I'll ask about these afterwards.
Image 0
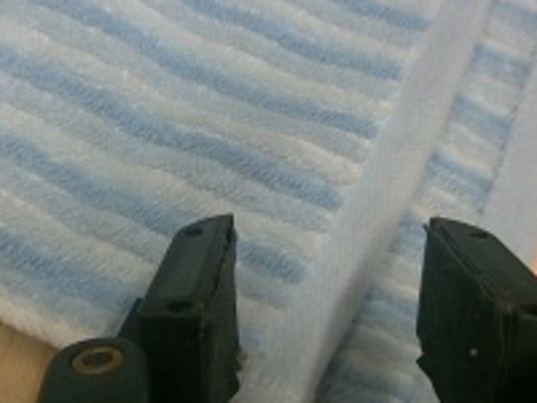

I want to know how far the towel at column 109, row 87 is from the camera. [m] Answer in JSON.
{"answer_m": 0.157}

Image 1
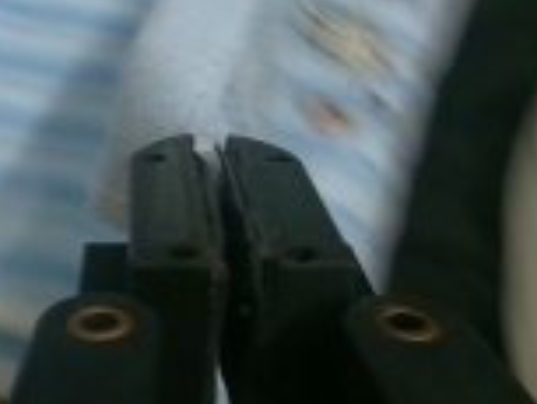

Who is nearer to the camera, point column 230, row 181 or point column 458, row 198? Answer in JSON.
{"answer": "point column 230, row 181"}

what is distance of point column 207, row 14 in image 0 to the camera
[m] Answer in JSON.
{"answer_m": 0.168}

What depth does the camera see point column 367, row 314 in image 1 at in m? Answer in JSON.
{"answer_m": 0.077}

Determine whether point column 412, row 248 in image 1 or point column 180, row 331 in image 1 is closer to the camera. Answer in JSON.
{"answer": "point column 180, row 331 in image 1"}

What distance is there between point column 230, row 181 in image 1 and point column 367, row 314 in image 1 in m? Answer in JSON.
{"answer_m": 0.030}

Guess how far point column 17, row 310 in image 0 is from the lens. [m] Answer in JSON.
{"answer_m": 0.131}

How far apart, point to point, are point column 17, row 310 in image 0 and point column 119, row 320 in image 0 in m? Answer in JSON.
{"answer_m": 0.023}

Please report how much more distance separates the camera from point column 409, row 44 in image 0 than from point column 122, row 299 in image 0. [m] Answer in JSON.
{"answer_m": 0.036}

